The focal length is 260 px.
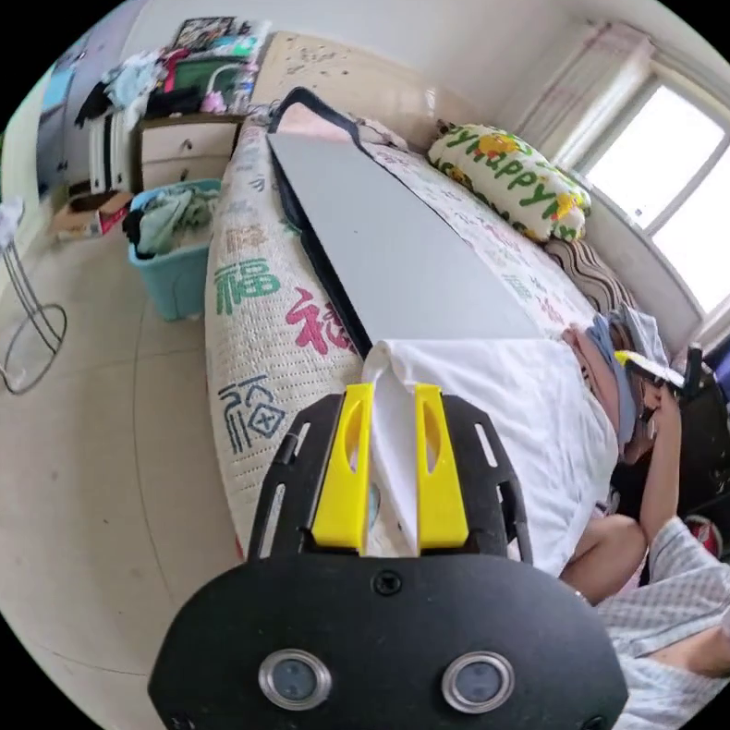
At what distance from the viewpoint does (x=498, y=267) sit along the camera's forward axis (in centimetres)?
74.6

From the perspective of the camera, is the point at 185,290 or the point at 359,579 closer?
the point at 359,579

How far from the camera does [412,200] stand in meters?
0.81

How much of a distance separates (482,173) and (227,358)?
1.88 m

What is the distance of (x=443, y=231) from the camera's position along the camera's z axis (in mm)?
715

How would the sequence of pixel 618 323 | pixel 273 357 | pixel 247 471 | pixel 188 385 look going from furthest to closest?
1. pixel 188 385
2. pixel 618 323
3. pixel 273 357
4. pixel 247 471

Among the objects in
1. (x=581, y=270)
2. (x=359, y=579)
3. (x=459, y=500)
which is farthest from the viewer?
(x=581, y=270)

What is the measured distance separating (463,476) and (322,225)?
548 millimetres

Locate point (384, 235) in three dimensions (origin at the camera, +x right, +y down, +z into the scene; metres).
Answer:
(0.041, -0.299, 0.557)

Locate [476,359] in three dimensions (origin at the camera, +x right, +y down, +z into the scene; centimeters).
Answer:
(17.4, -0.9, 38.3)

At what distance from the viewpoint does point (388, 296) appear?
424 mm

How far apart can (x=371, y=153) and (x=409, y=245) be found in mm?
1081

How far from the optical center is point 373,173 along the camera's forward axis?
887 millimetres

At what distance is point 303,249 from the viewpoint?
453mm

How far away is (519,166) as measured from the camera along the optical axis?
1.17 m

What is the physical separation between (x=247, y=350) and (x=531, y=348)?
54.4cm

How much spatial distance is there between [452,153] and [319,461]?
2.09 m

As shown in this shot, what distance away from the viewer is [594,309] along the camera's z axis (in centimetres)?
115.1

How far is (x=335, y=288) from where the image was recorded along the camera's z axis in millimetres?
404

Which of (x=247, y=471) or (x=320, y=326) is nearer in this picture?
(x=247, y=471)

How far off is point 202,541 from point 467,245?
3.735 feet

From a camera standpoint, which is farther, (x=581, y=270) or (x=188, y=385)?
(x=581, y=270)

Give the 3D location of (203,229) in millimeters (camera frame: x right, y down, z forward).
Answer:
(-585, -483, 765)
